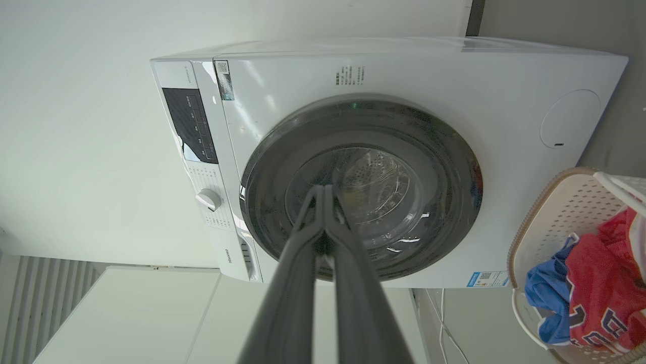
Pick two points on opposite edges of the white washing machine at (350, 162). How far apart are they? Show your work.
Physical size ≈ 81.7 cm
Opposite edges: (183, 162), (576, 162)
Apparent size = 576 − 183 = 393 px
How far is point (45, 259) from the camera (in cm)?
166.6
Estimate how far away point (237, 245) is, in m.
0.649
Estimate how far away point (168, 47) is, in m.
0.945
